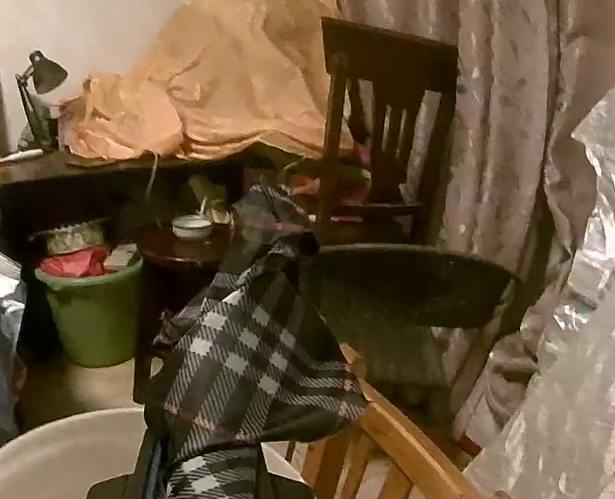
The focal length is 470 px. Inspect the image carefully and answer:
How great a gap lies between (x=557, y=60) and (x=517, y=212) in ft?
1.186

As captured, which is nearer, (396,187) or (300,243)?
(300,243)

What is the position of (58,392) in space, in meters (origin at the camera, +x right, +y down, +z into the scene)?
(-0.679, 0.388, 1.126)

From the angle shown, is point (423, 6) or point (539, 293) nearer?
point (539, 293)

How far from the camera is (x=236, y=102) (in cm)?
138.3

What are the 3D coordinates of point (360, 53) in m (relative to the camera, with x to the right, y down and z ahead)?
(0.132, -0.427, 0.967)

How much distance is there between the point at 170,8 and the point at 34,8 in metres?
0.574

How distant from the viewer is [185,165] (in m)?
1.272

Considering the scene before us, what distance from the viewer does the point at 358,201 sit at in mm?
1203

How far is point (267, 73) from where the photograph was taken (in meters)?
1.339

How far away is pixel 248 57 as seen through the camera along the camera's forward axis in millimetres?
1363

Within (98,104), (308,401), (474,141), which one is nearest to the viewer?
(308,401)

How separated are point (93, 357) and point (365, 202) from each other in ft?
2.890

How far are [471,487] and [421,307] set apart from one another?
45.4 centimetres

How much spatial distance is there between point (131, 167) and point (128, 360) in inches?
22.64

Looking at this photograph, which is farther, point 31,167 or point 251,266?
point 31,167

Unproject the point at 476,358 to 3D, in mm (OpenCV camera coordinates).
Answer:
(419, 244, 1076)

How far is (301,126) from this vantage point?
1.247m

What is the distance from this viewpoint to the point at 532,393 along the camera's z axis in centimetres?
36.5

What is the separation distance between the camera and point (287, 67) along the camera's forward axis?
1.328 m

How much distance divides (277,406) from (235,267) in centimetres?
3.7

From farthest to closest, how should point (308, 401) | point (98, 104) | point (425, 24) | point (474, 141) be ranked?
point (98, 104), point (425, 24), point (474, 141), point (308, 401)

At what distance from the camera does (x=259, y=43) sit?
1.348m
